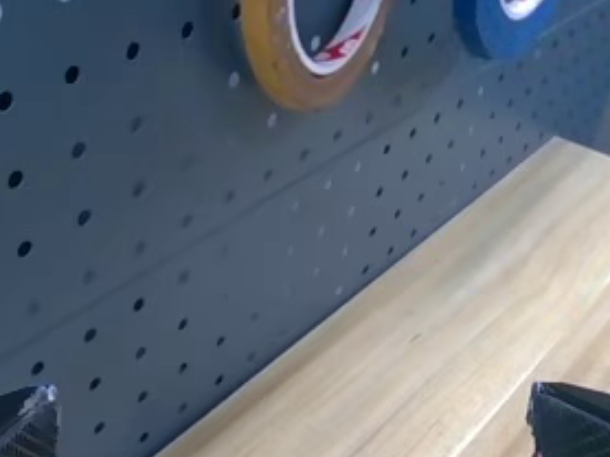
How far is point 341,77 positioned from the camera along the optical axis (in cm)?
32.8

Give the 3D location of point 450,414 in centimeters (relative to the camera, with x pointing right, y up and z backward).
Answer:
(6.7, -8.7, -40.2)

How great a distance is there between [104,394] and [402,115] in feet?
0.66

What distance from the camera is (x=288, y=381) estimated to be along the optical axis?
1.346ft

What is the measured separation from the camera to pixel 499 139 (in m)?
0.55

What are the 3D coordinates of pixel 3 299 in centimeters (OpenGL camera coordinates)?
(-9.3, -2.2, -25.8)

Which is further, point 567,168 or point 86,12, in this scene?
point 567,168

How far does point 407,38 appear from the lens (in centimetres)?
40.0

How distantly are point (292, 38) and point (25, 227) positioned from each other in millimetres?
103

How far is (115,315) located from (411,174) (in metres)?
0.21

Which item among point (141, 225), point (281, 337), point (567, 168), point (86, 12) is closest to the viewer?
point (86, 12)

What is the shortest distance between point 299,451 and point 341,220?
0.11m

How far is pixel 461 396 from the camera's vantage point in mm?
411

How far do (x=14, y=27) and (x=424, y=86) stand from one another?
0.25 meters

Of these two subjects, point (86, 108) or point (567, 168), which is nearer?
point (86, 108)

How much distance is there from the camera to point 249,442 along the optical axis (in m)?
0.38

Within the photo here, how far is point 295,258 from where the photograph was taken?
1.318 ft

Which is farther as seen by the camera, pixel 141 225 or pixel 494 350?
pixel 494 350

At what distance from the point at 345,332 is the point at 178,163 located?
0.562 ft

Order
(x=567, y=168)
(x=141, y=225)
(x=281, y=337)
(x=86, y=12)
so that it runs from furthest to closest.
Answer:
(x=567, y=168), (x=281, y=337), (x=141, y=225), (x=86, y=12)

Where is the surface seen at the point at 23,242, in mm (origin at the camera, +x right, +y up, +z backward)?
(-86, -4, -260)

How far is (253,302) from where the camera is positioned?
0.39 metres

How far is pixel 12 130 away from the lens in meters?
0.23
